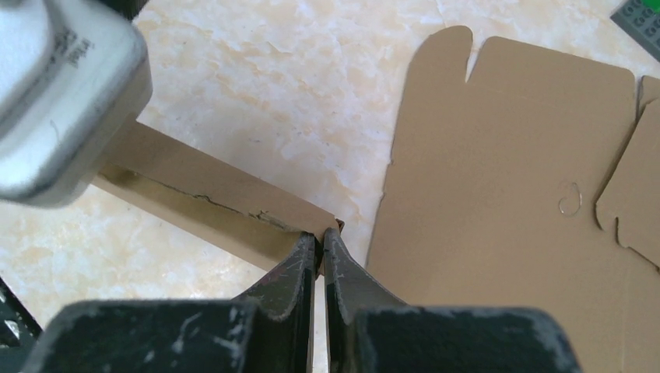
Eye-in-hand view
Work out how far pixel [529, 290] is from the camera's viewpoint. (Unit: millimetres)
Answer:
Approximately 303 mm.
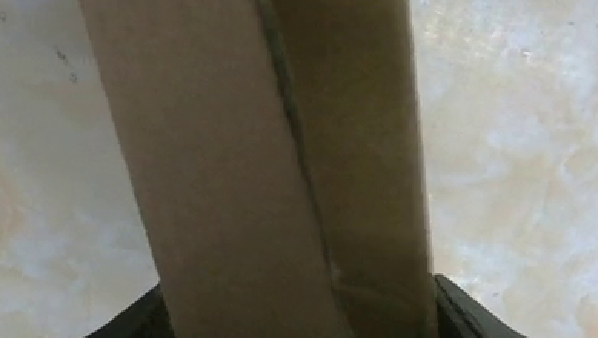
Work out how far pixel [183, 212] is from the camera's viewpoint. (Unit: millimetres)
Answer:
Approximately 86 mm.
